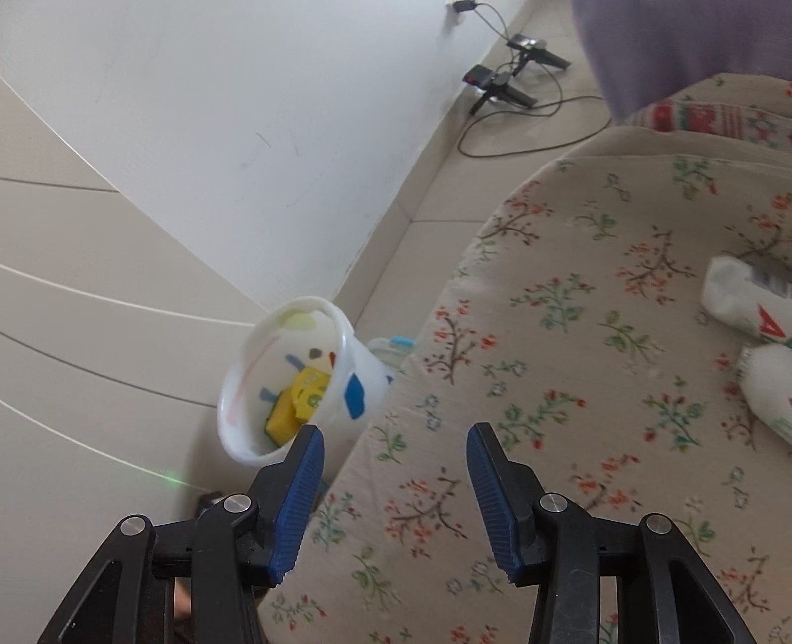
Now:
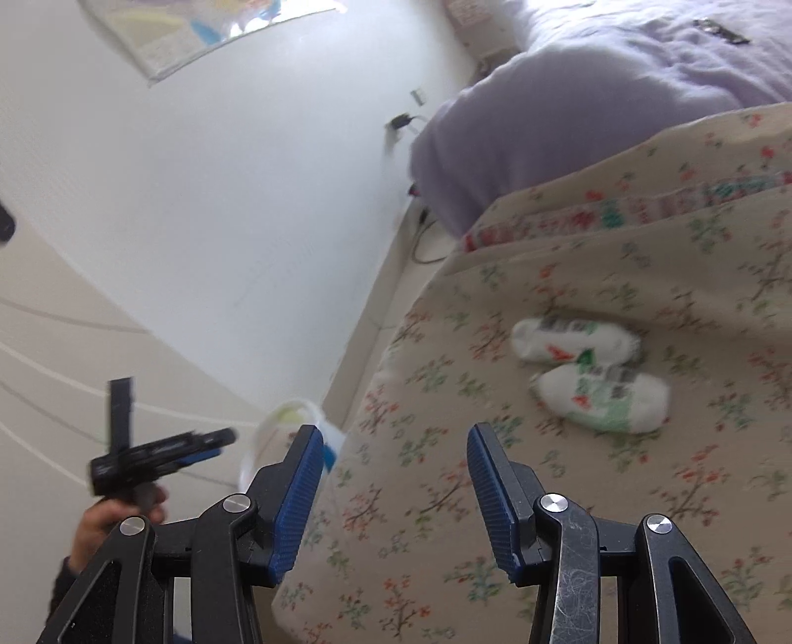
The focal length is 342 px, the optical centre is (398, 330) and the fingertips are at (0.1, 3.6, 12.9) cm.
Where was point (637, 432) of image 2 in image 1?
out of view
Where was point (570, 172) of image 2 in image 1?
out of view
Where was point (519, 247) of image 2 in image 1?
[751, 152]
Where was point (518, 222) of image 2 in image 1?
[757, 117]
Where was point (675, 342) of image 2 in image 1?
out of view
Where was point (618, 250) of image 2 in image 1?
out of view
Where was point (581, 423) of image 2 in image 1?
[783, 437]
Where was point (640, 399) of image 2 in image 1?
out of view
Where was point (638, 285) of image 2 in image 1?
out of view
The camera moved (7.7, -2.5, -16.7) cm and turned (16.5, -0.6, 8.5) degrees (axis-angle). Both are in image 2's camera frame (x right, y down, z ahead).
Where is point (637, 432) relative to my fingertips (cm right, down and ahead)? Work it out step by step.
Same point in image 1: out of view, so can't triangulate
Depth: about 21.3 cm
Right of the camera: about 19.0 cm
Down from the camera: about 8.1 cm
From the fingertips = (right, down, depth) - fingertips = (19.0, 8.1, 21.3) - (0.1, 3.6, 12.9) = (18.9, 4.5, 8.4) cm
If I closed now, would that point be between the fingertips? no
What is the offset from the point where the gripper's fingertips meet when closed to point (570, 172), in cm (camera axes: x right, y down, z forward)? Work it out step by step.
Same point in image 1: out of view, so can't triangulate
Depth: about 21.8 cm
Right of the camera: about 13.2 cm
Down from the camera: about -12.1 cm
From the fingertips = (right, down, depth) - fingertips = (13.2, -12.1, 21.8) - (0.1, 3.6, 12.9) = (13.1, -15.7, 8.9) cm
If I closed now, would that point be between the fingertips? no
